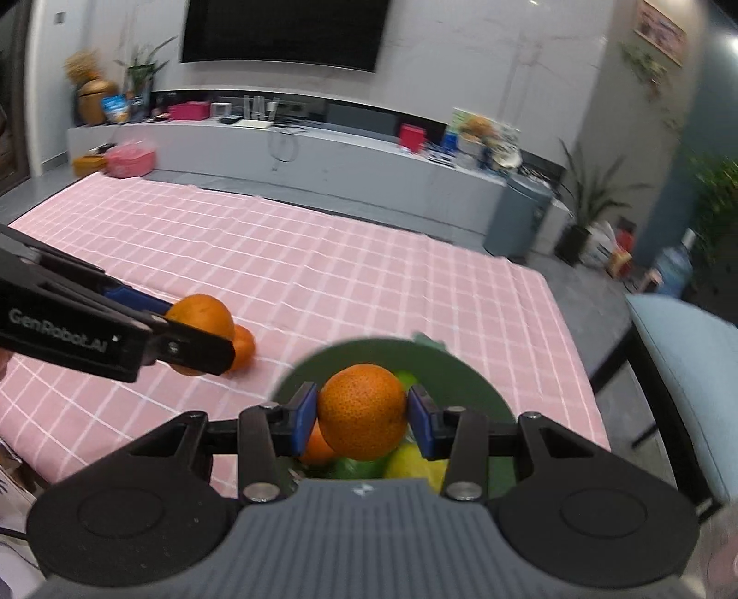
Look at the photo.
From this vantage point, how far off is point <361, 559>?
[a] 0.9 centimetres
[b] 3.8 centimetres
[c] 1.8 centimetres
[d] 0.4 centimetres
[b] 3.8 centimetres
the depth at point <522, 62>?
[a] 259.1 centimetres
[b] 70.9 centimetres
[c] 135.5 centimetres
[c] 135.5 centimetres
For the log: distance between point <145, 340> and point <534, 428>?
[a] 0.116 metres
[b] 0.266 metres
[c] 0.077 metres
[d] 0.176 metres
[a] 0.116 metres
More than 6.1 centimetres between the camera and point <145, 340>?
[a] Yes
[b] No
[a] Yes
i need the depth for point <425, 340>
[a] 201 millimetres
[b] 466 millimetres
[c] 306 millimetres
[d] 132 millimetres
[c] 306 millimetres
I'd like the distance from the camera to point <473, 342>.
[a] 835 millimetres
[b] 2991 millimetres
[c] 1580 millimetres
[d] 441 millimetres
[d] 441 millimetres
